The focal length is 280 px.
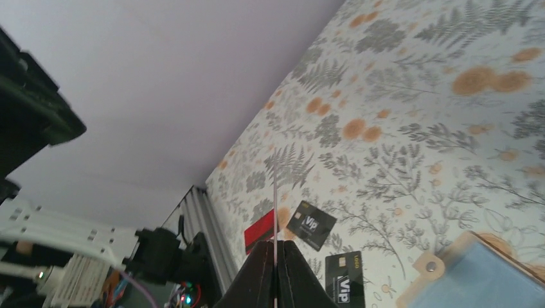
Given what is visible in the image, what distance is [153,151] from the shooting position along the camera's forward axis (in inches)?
28.79

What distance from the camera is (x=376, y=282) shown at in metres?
0.308

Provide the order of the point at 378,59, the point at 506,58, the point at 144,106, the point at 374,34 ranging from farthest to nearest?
the point at 144,106, the point at 374,34, the point at 378,59, the point at 506,58

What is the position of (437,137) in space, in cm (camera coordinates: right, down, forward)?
(20.7, -2.4, 34.6)

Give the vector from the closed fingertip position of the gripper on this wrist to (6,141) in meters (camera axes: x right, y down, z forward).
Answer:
(-0.152, -0.042, 0.058)

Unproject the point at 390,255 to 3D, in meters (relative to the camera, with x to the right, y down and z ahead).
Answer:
(0.133, 0.113, 0.313)

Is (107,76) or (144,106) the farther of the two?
(144,106)

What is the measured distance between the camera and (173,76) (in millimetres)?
681

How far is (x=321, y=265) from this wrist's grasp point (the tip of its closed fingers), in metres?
0.305

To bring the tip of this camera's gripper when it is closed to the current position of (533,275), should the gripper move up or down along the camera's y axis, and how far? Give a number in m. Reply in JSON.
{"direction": "down", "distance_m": 0.064}

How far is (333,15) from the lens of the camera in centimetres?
74.4

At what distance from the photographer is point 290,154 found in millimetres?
554

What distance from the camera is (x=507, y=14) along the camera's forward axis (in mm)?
365

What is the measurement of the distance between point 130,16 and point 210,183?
434 millimetres

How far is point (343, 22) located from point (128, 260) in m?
0.688

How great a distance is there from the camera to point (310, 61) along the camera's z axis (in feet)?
2.296

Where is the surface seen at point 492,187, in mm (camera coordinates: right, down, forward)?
(221, 31, 276)

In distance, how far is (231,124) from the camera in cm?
78.4

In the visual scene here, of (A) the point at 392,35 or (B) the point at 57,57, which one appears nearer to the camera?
(A) the point at 392,35

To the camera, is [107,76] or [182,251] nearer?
[182,251]

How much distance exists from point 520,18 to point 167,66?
658mm

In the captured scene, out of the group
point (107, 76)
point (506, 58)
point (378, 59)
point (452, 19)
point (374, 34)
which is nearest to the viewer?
point (506, 58)

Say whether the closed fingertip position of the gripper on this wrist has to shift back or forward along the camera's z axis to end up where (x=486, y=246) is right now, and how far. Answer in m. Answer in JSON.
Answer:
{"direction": "forward", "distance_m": 0.155}

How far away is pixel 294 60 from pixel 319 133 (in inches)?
13.90

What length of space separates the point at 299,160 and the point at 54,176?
598 mm

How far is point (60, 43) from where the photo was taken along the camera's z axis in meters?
0.572

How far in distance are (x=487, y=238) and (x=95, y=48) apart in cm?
75.3
